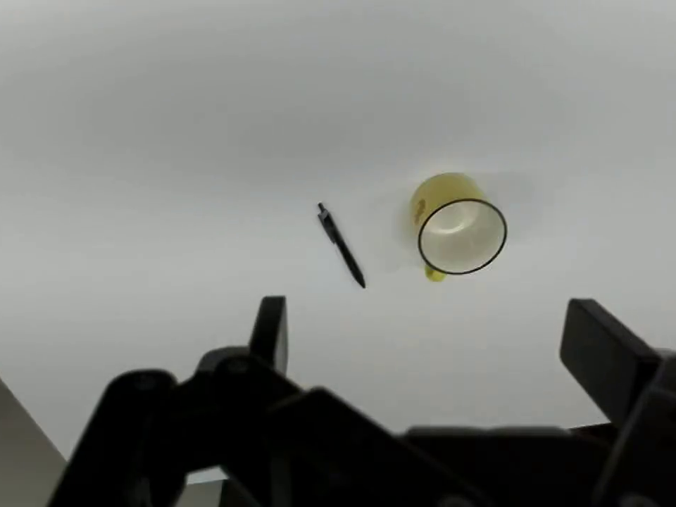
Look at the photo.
cylindrical yellow enamel-looking mug visible ... yes
sensor-to-slim black plastic-looking pen distance ... 66.8 cm
